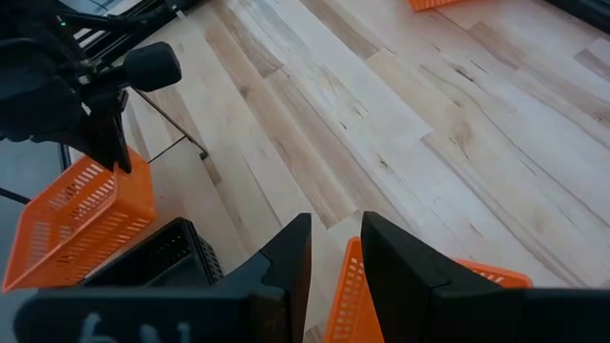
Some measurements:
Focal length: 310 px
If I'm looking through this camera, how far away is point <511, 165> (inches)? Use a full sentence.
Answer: The range from the camera to point <511, 165> is 13.3 inches.
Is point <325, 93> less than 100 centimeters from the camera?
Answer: yes
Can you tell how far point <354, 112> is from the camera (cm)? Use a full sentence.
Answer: Point <354, 112> sits 42.5 centimeters from the camera.
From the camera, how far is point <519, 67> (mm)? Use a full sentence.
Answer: In this image, the depth of point <519, 67> is roughly 381 millimeters.
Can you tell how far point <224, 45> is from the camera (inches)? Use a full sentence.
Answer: The estimated depth of point <224, 45> from the camera is 22.1 inches.
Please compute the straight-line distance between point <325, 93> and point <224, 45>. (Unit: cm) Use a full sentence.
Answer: The distance from point <325, 93> to point <224, 45> is 23.9 centimeters.
